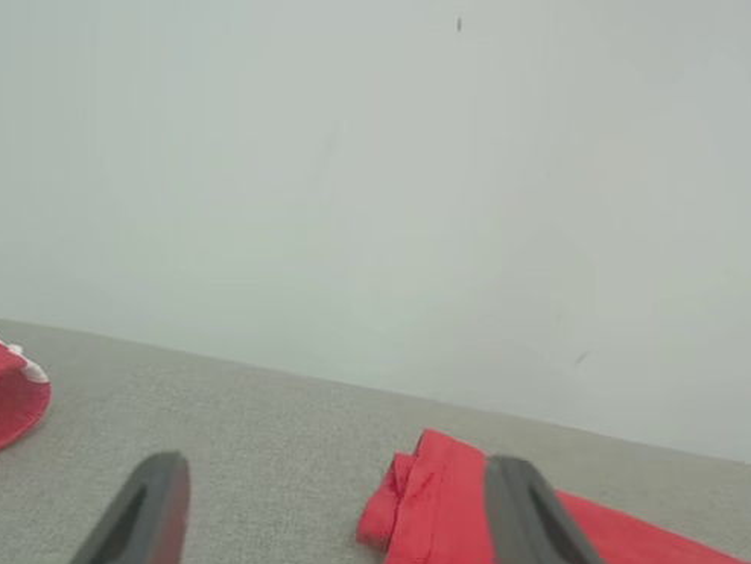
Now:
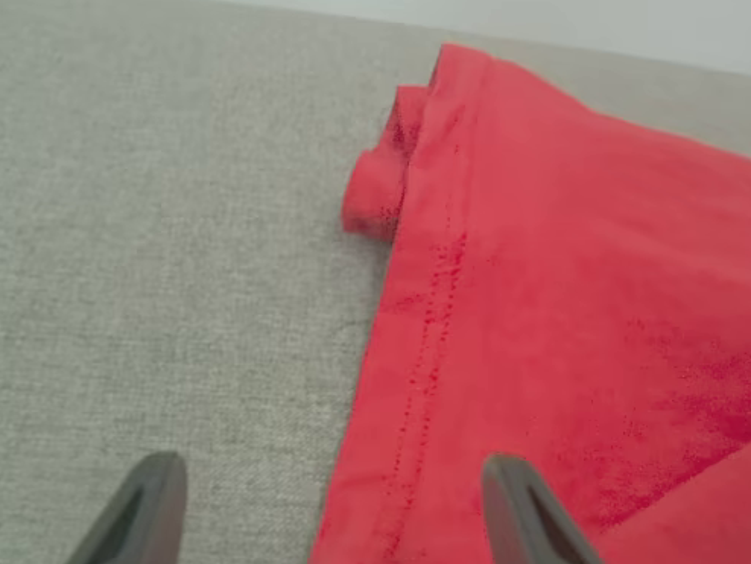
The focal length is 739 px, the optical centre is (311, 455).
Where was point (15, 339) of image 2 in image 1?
out of view
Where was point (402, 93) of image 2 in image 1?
[396, 458]
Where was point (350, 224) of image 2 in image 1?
[360, 537]
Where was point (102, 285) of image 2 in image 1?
[204, 563]
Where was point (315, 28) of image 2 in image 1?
[342, 400]
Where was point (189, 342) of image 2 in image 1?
out of view
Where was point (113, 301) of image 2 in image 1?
out of view
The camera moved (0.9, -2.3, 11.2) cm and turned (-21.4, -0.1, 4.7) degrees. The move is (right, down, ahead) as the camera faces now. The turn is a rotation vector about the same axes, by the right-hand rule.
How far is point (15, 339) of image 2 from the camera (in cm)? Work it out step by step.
Same point in image 1: out of view, so can't triangulate
Depth ≈ 17.7 cm
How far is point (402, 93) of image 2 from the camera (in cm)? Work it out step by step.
Same point in image 1: (396, 458)
Lens distortion: small
Without the rotation = (396, 458) rotated by (21.4, 0.1, -4.7) degrees = (392, 161)
Parallax in y = 161 - 93 = 68 px
Pixels from centre = 161 - 455 = -294 px
Depth = (focal length · move down - pixels from centre · move ahead) / parallax = (739 · (-2.3) - (-294) · 11.2) / 68 = (-1699.7 - (-3292.8)) / 68 = 1593.1 / 68 = 23.4 cm
